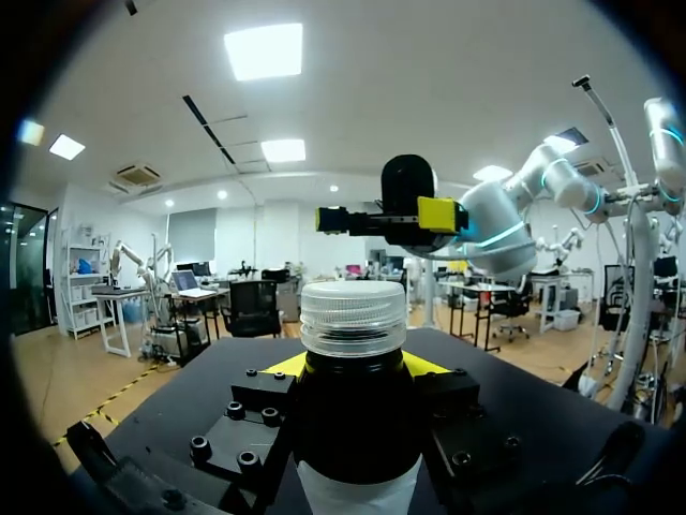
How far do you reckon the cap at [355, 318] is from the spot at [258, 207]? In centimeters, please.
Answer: 486.1 cm.
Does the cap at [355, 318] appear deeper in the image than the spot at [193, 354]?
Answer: No.
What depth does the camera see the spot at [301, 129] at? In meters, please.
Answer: 2.191 m.
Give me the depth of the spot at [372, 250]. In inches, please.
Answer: 178.4 in.
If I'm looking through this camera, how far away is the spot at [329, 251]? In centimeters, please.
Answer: 443.4 cm.
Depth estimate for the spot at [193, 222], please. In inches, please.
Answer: 161.1 in.
